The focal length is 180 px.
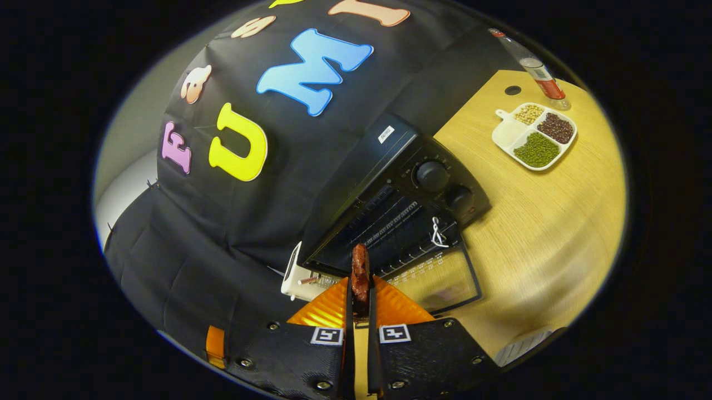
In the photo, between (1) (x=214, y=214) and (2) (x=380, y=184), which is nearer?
(2) (x=380, y=184)

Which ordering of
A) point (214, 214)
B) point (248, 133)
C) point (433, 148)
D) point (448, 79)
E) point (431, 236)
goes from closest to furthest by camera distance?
point (433, 148)
point (431, 236)
point (448, 79)
point (248, 133)
point (214, 214)

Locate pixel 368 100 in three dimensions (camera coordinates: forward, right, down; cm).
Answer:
(46.1, 3.3, -35.6)

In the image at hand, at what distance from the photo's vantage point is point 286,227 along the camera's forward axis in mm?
799

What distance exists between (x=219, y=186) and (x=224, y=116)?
38.1 cm

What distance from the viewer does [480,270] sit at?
193 mm

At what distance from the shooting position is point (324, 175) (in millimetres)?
631

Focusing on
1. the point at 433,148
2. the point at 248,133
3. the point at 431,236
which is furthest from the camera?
the point at 248,133

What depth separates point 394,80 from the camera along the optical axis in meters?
0.394

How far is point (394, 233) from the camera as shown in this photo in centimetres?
39.4

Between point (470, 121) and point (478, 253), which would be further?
point (470, 121)

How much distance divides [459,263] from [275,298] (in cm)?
124.0

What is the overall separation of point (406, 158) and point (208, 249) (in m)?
1.429

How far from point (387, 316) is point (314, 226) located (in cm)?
27.5

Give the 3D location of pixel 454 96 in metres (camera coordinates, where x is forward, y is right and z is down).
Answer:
(0.379, 0.286, -0.360)

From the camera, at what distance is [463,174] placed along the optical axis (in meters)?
0.193

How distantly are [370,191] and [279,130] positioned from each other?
0.500 m

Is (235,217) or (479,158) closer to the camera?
(479,158)

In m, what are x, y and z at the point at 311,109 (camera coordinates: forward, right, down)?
(0.482, -0.147, -0.338)

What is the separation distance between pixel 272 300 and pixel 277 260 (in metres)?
0.385

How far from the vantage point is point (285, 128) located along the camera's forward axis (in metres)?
0.519

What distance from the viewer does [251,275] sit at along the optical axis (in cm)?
97.0

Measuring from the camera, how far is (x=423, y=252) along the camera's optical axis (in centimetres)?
25.8
